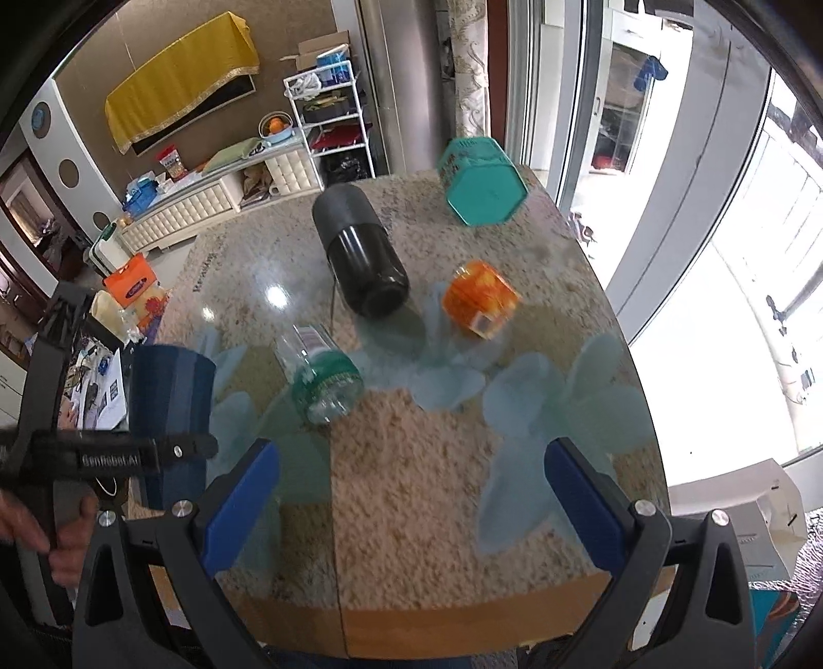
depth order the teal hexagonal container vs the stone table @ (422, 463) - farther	The teal hexagonal container
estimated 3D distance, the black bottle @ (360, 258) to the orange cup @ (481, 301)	0.127 m
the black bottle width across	0.070 m
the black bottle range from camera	0.304 m
